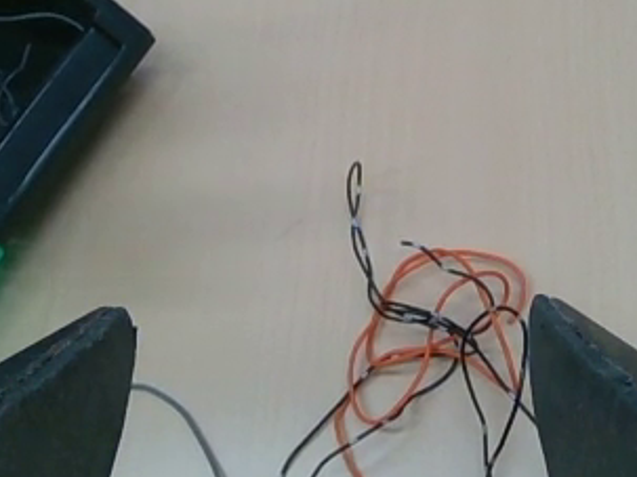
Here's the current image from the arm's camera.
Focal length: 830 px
What's the depth of the spot at <379, 246> in this frame? Tell me briefly. Around 0.337 m.
What's the depth of the spot at <577, 368> in this frame? Tell me briefly. Around 0.116 m.
What's the depth of the spot at <59, 280> in this frame? Tell me briefly. Around 0.378 m.
What's the depth of the spot at <59, 169> in this frame? Tell me briefly. Around 0.380 m.
What's the depth of the spot at <11, 221> in this frame? Tell me briefly. Around 0.363 m.
